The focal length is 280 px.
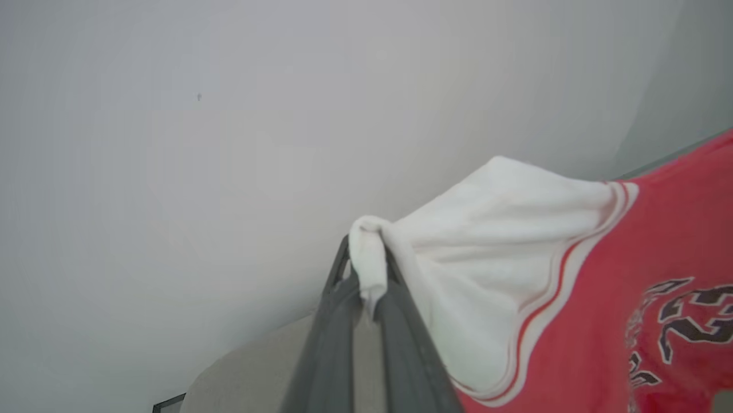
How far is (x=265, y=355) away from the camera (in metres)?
0.448

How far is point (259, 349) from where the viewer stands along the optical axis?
0.462 meters

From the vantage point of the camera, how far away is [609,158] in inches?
22.51

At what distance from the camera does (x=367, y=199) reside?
450mm

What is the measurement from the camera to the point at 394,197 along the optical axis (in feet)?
1.521

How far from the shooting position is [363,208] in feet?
1.504
